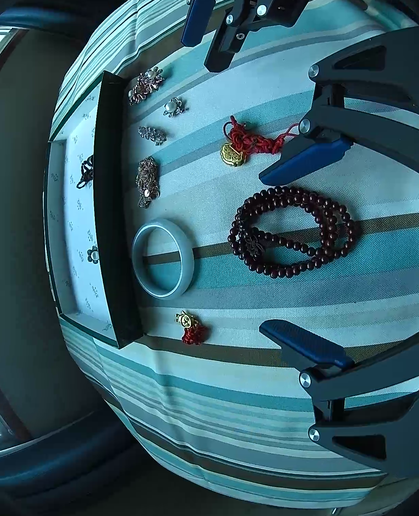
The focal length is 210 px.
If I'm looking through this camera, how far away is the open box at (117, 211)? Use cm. 19.5
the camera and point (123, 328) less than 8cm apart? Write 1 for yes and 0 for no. 0
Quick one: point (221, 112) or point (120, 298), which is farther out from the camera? point (120, 298)
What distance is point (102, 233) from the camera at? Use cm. 18.0
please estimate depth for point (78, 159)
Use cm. 25.8
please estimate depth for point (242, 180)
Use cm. 13.5
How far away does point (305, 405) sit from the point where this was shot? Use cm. 12.8
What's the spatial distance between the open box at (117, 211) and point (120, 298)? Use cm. 8.9
